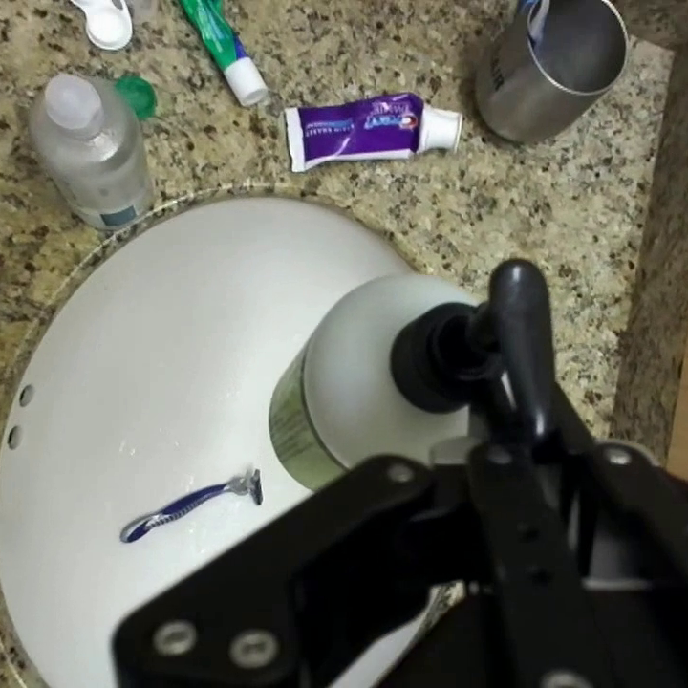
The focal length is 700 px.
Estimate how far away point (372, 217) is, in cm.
55.0
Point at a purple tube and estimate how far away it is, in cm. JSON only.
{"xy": [367, 130], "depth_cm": 52.7}
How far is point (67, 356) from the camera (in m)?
0.493
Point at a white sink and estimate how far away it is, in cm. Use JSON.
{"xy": [165, 324], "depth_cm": 52.0}
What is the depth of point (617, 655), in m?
0.084
